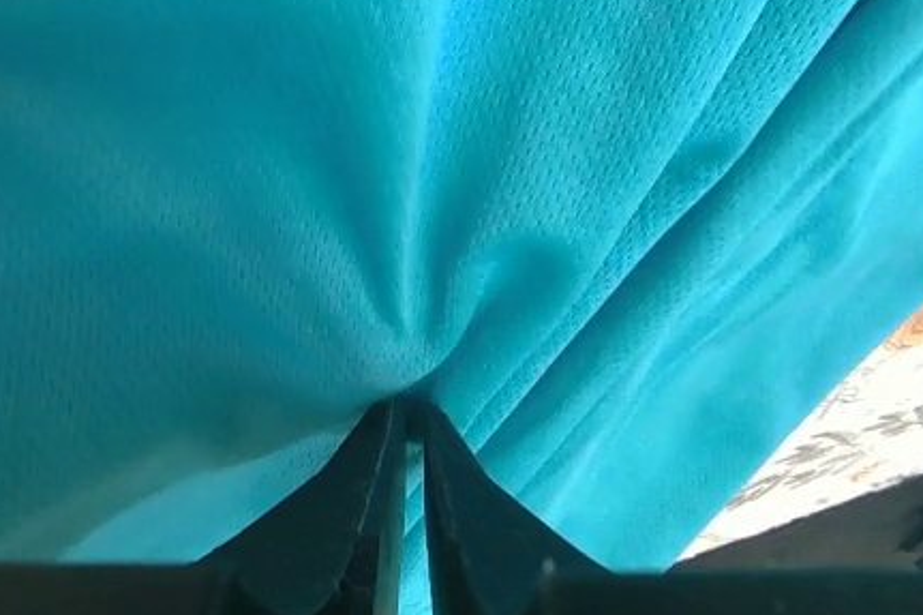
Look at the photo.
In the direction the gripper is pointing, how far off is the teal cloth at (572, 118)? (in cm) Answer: 1.9
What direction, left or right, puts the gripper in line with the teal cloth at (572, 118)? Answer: right
